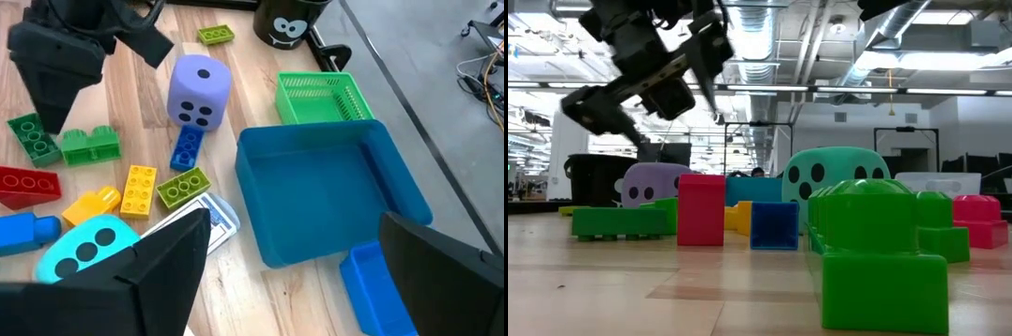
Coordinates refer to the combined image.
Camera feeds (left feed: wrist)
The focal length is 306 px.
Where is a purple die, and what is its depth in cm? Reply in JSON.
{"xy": [198, 86], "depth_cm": 40.0}
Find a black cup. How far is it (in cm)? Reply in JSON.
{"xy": [290, 19], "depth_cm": 56.0}
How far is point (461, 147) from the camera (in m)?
2.138
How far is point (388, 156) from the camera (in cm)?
49.2
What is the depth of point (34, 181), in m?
0.345
